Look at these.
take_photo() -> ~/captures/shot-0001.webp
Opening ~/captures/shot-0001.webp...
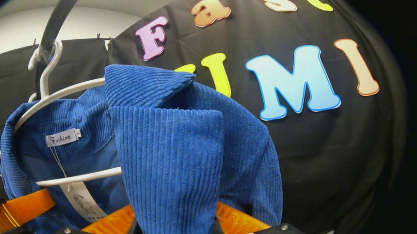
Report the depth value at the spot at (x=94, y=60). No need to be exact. Its depth is about 36 in.
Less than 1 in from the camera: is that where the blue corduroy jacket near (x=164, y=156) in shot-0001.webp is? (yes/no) No
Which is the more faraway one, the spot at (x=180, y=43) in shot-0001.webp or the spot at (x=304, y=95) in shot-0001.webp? That's the spot at (x=180, y=43) in shot-0001.webp.
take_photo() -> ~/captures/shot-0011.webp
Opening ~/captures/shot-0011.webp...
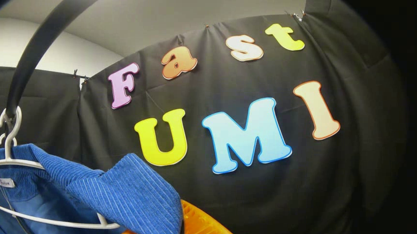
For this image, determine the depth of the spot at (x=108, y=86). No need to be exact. 35 in, roughly.
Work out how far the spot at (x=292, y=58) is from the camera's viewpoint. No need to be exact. Looks like 27 in.
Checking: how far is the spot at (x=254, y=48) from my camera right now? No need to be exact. 30 in.
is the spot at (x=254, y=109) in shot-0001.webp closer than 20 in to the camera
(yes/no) No
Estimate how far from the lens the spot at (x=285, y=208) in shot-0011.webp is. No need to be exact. The camera is 21 in from the spot at (x=285, y=208) in shot-0011.webp.
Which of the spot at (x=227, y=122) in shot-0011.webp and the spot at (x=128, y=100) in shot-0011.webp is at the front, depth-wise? The spot at (x=227, y=122) in shot-0011.webp, I think.
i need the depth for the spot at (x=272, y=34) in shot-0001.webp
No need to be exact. Approximately 23 in.
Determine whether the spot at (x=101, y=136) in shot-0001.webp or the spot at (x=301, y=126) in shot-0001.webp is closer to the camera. That's the spot at (x=101, y=136) in shot-0001.webp.
